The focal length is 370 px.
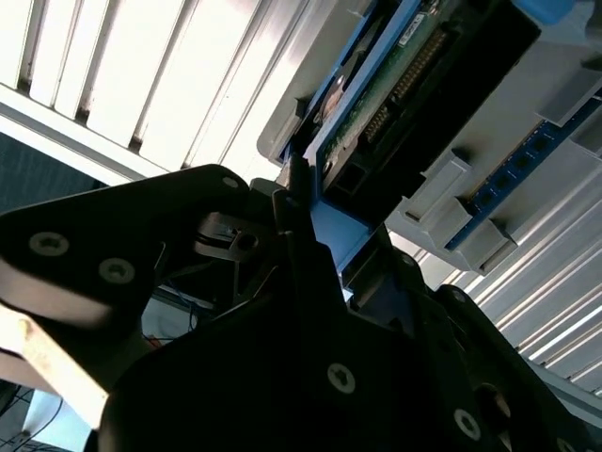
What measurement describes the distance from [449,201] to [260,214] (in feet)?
0.677

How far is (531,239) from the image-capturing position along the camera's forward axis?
0.303 m

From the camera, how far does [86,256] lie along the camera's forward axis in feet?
0.230

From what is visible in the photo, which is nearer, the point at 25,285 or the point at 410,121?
the point at 25,285

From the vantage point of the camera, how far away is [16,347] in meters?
0.070

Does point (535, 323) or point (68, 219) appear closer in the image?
point (68, 219)

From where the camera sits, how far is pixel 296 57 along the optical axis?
0.780 ft

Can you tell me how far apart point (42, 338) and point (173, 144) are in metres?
0.225

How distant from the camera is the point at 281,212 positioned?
107 millimetres

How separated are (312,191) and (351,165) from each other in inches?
0.71

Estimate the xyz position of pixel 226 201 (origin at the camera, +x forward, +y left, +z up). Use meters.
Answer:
(0.104, 0.021, 0.006)

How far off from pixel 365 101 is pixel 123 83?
0.197m

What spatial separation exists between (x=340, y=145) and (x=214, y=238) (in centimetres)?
5.3

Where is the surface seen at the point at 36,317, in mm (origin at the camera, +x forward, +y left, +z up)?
(66, 48, -17)

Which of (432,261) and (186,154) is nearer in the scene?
(186,154)

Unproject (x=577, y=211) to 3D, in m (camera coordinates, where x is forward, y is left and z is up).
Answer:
(0.289, -0.217, 0.010)

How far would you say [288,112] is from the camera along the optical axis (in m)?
0.249

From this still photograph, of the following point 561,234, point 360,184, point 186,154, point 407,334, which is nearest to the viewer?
point 407,334

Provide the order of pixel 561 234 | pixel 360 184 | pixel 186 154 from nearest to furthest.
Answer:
pixel 360 184, pixel 186 154, pixel 561 234

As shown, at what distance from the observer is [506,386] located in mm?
90

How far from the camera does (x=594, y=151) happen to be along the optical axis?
0.782ft

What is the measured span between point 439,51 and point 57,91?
26.2 centimetres

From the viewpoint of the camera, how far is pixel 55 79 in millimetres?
249
